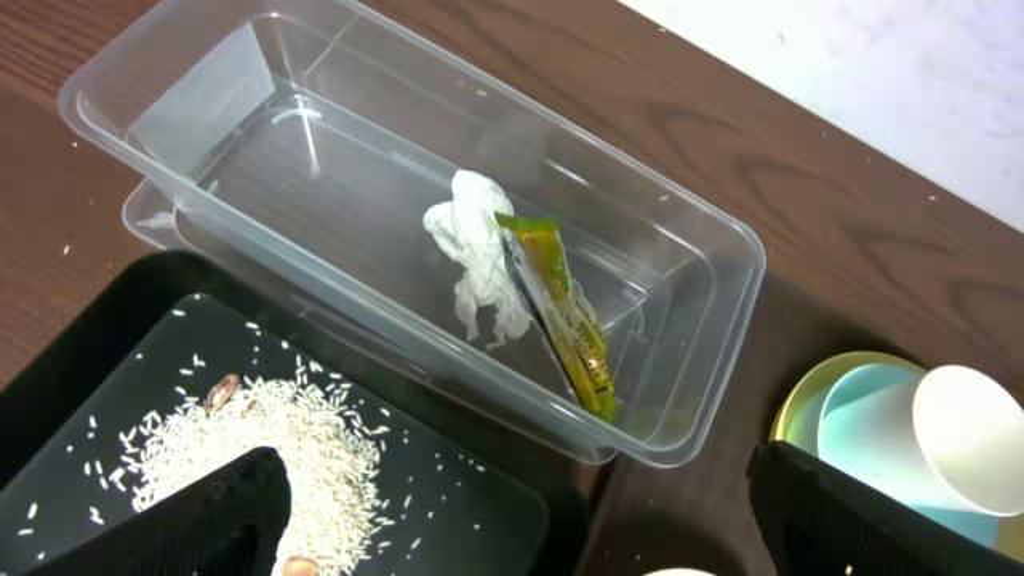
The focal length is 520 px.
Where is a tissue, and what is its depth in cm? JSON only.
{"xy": [460, 224], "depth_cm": 30.7}
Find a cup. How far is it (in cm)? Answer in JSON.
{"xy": [925, 439], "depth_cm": 25.9}
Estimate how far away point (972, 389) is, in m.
0.278
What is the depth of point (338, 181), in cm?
34.4
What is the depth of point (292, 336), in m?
0.299
